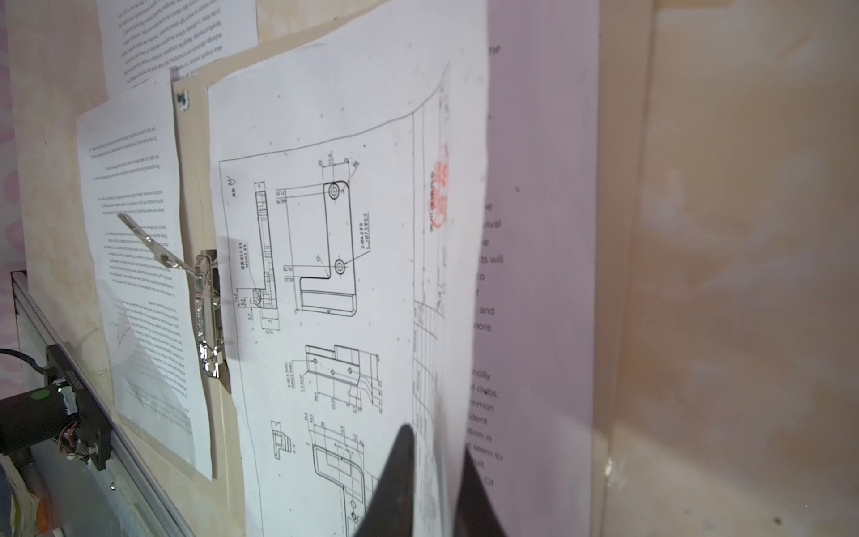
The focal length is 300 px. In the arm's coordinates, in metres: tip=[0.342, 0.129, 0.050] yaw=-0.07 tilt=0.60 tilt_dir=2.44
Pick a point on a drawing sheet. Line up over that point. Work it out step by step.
Drawing sheet: at (347, 144)
Spot straight below the gripper: (467, 385)
Offset right in the picture ≈ -0.060 m
Offset up in the picture ≈ 0.099 m
Picture right, in the arm's axes = (cos(yaw), sin(yaw)) = (cos(-0.07), sin(-0.07)) = (0.998, -0.070)
Picture up, in the arm's axes = (-sin(yaw), cos(yaw)) = (0.070, 0.998)
Move = offset right × picture right + offset up × picture up = -0.060 × (0.998, -0.070) + 0.099 × (0.070, 0.998) = (-0.053, 0.103) m
New position = tip + move = (0.342, 0.129) + (-0.053, 0.103) = (0.289, 0.232) m
Distance to move = √((-0.053)² + 0.103²) = 0.116 m
Lined up already (within 0.02 m)? 0.116 ≥ 0.02, so no
